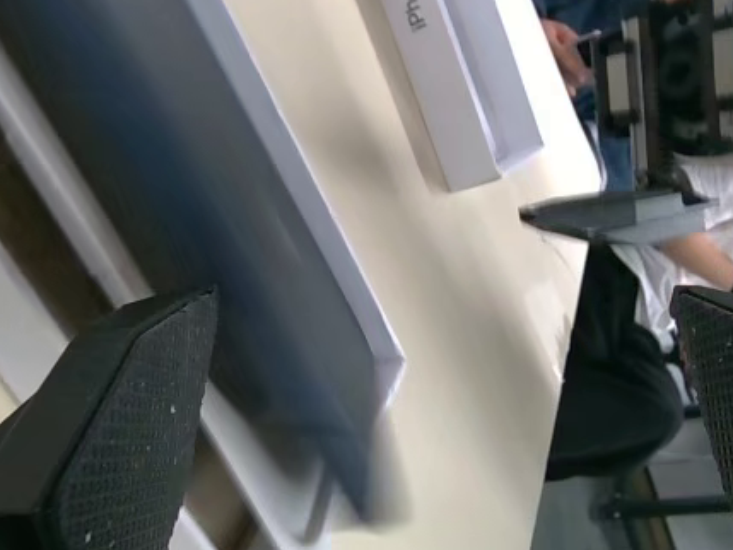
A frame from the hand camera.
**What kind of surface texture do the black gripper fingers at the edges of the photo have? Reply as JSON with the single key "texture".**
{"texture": "grid-like"}

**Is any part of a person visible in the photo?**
Yes, part of a person can be seen beyond the table.

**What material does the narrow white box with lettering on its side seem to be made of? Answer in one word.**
Cardboard

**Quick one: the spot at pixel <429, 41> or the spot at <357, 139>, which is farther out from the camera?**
spot at pixel <429, 41>

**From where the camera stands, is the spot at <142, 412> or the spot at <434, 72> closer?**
spot at <142, 412>

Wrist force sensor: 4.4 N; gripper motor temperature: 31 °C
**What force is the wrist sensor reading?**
The wrist force sensor is reading 4.4 N.

